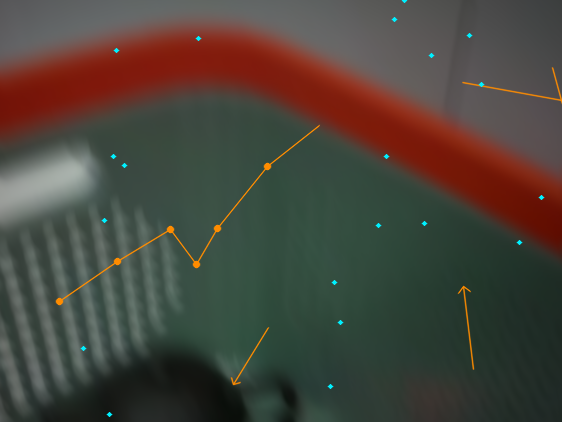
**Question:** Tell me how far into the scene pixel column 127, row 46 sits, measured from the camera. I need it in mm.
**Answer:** 365 mm

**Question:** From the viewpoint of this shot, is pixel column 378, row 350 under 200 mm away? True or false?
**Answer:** False

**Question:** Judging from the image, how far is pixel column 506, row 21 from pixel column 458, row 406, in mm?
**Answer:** 160 mm

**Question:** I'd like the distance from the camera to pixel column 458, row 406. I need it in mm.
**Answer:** 374 mm

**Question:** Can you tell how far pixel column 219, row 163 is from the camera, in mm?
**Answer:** 400 mm

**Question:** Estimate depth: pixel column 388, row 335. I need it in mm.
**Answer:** 389 mm

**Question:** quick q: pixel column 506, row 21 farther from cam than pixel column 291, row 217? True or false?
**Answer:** False

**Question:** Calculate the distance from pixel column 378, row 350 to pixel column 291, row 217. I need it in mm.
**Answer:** 72 mm

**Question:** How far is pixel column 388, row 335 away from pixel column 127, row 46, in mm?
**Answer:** 163 mm

